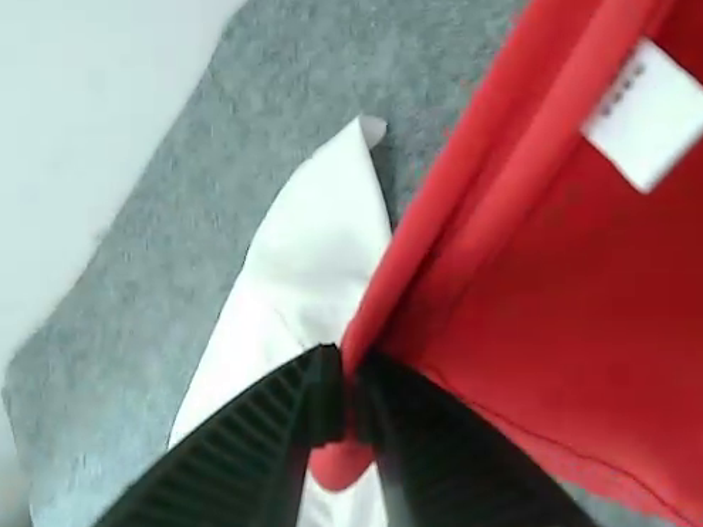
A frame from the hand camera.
Could you estimate how far point column 139, row 26 is from the camera? Tell me briefly.
=> Maybe 38.8 centimeters.
Could you estimate how far point column 120, row 239 is from the camera? Tell me briefly.
=> 45.8 centimeters, roughly.
Roughly how much farther back than point column 352, row 13 is point column 117, row 330? Tell me briefly.
=> 12.3 centimeters, approximately.
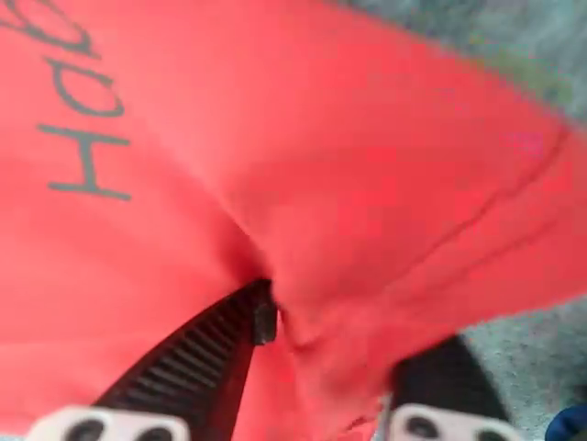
Could you estimate how far point column 525, row 91 is from the camera? Tell me briefly.
=> Maybe 7.9 centimeters.
Could you estimate how far point column 560, row 60 is from the camera? Tell me briefly.
=> 7.4 centimeters, roughly.
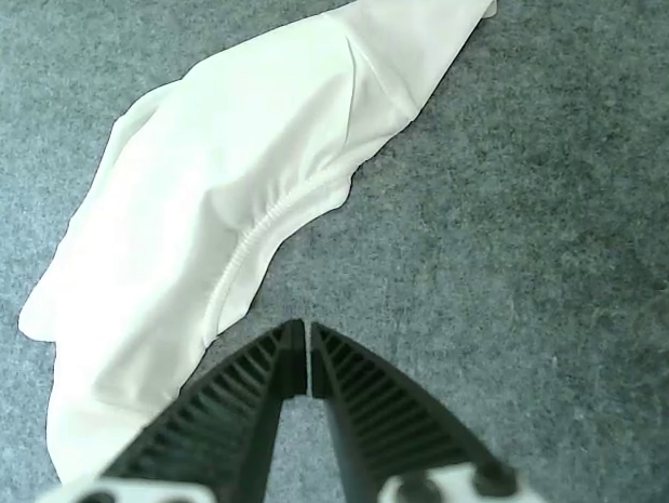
Could you estimate how far the white shirt seen at column 226, row 210 is from the camera? Tell me briefly.
=> Maybe 27.7 centimeters.
Could you estimate how far point column 120, row 441 is from the camera? Tell me briefly.
=> 29.4 centimeters, roughly.
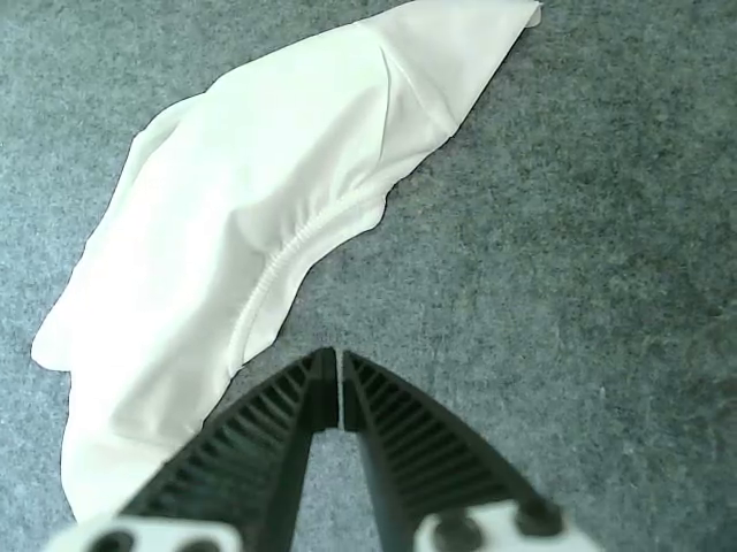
Could you estimate how far point column 291, row 99 is from the camera? Tell me briefly.
=> Maybe 27.3 centimeters.
Could you estimate how far point column 651, row 443 is from the camera? Tell me briefly.
=> 26.9 centimeters, roughly.
